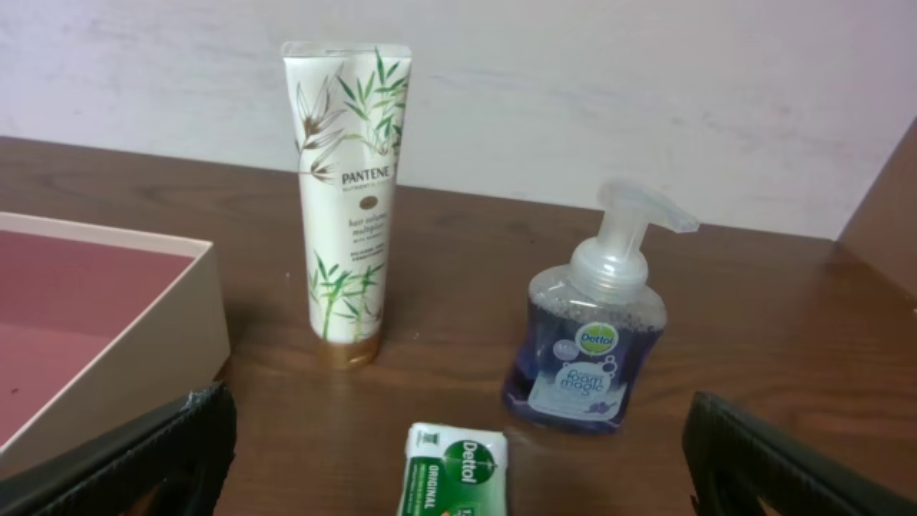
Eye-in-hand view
> distance from fingertips to the tube at (348, 78)? (Unit: metres)
The separation between the fingertips and the tube at (348, 78) measures 0.202 m.
